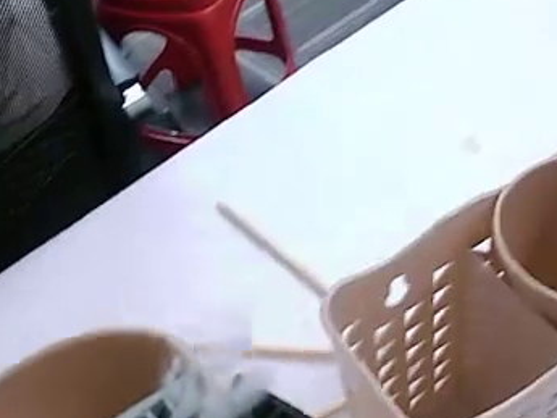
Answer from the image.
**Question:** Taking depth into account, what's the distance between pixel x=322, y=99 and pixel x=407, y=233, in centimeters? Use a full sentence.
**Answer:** The actual distance between pixel x=322, y=99 and pixel x=407, y=233 is close to 15.5 centimeters.

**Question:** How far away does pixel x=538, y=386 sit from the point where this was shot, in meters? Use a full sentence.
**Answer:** The distance between the lens and pixel x=538, y=386 is 0.247 meters.

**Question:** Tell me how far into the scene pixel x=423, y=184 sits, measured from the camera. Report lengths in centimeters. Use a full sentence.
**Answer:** Pixel x=423, y=184 is at a depth of 51.5 centimeters.

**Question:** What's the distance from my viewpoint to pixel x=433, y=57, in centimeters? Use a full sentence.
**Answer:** Seen from the camera, pixel x=433, y=57 lies at a depth of 60.3 centimeters.

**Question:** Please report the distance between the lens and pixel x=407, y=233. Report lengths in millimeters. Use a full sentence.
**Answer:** Pixel x=407, y=233 appears at a camera distance of 490 millimeters.

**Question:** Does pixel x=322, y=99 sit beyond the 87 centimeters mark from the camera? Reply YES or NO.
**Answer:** NO.

